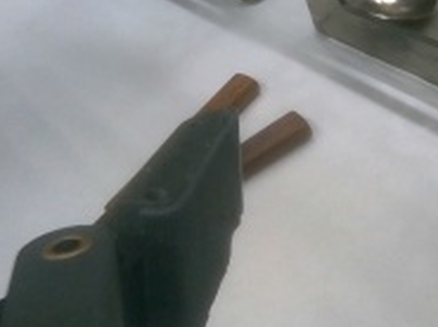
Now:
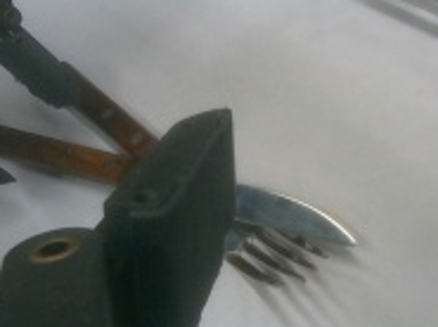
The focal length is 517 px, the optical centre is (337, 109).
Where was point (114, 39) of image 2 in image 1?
[80, 114]
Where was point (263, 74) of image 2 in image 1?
hidden
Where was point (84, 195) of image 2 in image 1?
hidden
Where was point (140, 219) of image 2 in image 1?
on the gripper
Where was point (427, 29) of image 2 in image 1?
[388, 104]
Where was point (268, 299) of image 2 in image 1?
out of view
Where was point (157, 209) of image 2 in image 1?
on the gripper
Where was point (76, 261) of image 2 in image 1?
on the gripper
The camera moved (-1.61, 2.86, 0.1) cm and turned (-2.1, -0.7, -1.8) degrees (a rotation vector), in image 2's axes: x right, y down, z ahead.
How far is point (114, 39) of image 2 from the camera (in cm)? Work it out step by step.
Same point in image 1: (80, 114)
Lens distortion: small
Corrected for the turn = (80, 114) rotated by (2.1, 0.7, 1.8) degrees = (88, 87)
Shift in y = 87 - 39 = 48 px
Pixels from centre = 87 - 109 = -22 px
Depth = (focal length × move down - pixels from centre × move ahead) / shift = (517 × 2.86 - (-22) × 0.1) / 48 = (1478.62 - (-2.2)) / 48 = 1480.82 / 48 = 30.9 cm
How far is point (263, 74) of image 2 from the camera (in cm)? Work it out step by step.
Same point in image 1: hidden, so can't triangulate
Depth ≈ 25.9 cm
